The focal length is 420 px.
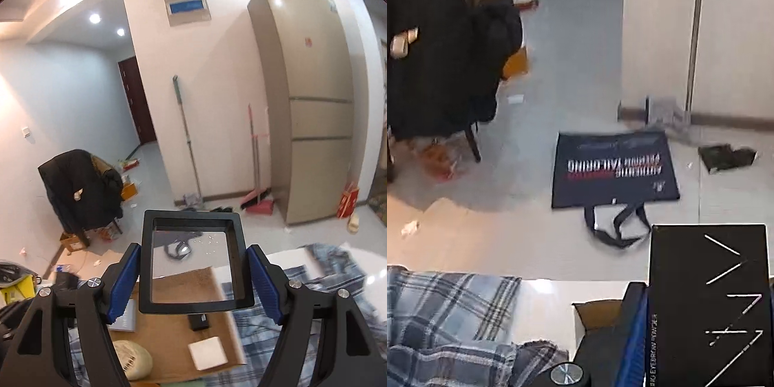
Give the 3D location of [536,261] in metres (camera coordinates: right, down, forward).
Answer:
(-0.137, 0.201, 1.269)

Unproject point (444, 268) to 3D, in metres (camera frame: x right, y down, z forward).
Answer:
(-0.439, 0.228, 1.278)

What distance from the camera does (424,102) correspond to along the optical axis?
1.20 metres

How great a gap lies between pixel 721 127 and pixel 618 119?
0.43 metres

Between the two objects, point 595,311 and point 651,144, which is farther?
point 651,144

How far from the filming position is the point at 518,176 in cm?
155.4

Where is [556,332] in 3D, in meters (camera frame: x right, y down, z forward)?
(-0.021, 0.096, 0.289)

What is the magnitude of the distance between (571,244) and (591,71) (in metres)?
1.10

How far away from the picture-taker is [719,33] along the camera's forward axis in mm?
1377

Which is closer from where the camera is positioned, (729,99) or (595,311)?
(595,311)

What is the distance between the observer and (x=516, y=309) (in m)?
0.31

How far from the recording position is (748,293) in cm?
10.3

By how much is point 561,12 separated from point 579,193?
5.999 ft

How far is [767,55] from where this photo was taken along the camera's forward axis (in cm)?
138.1

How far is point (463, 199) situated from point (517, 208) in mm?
218

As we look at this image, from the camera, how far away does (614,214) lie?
53.83 inches

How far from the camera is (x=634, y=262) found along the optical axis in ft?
4.04

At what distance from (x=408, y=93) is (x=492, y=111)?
1.118 ft

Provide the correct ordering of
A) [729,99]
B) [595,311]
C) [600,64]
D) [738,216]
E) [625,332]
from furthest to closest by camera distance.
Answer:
1. [600,64]
2. [729,99]
3. [738,216]
4. [595,311]
5. [625,332]

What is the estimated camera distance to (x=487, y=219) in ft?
4.62

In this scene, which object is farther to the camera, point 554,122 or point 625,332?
point 554,122

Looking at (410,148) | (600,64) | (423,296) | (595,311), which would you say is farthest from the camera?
(600,64)

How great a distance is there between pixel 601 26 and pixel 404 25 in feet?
5.49
